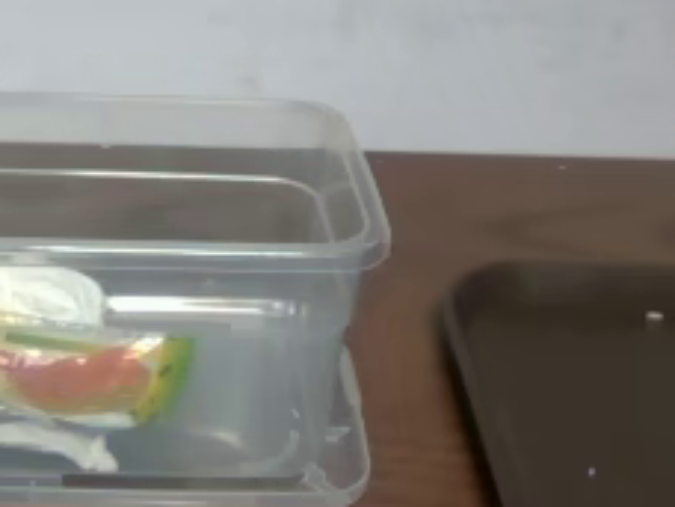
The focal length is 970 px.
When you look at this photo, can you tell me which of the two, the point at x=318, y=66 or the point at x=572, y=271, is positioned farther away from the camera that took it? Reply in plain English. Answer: The point at x=318, y=66 is further.
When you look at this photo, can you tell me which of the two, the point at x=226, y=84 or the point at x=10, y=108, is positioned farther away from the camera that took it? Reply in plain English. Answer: The point at x=226, y=84 is further.
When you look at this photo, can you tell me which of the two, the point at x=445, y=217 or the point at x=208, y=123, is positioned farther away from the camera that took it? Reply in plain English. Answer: The point at x=445, y=217 is further.
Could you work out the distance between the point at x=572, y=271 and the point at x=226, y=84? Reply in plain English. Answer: Estimated: 0.244 m.
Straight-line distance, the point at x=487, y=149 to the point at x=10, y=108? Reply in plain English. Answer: Approximately 0.352 m.
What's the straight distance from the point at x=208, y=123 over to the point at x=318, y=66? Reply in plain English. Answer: Looks like 0.223 m.
